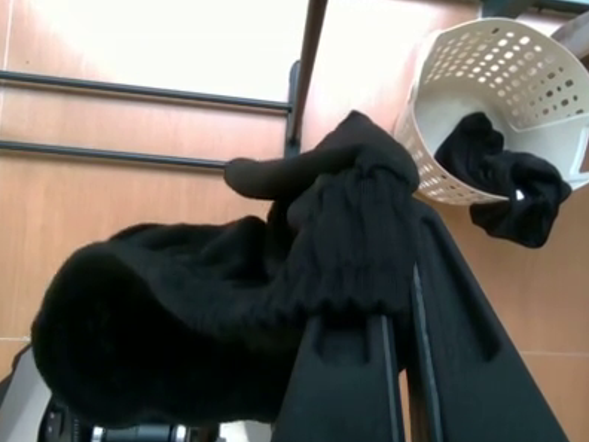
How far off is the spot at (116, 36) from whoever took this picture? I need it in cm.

117.6

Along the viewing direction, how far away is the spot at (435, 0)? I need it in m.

1.211

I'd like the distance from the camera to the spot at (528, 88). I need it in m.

1.026

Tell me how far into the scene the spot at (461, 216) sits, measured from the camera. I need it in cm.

115.4

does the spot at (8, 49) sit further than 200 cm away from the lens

no

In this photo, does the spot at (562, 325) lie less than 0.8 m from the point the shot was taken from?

no

